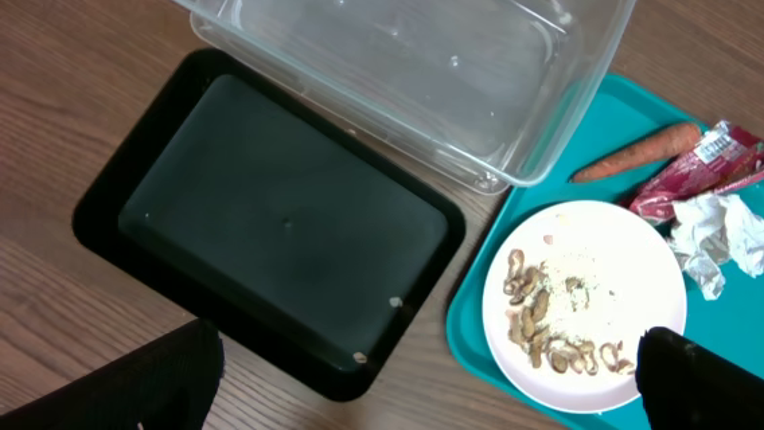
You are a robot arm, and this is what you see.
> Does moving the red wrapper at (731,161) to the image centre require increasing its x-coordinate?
no
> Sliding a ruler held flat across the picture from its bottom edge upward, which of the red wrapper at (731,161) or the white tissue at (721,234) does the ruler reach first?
the white tissue
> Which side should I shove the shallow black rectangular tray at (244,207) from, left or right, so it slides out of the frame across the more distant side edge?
left
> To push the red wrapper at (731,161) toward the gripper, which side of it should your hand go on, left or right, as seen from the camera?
right
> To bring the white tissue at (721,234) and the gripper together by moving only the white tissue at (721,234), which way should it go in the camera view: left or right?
left
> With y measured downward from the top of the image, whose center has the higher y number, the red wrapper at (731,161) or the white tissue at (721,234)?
the white tissue
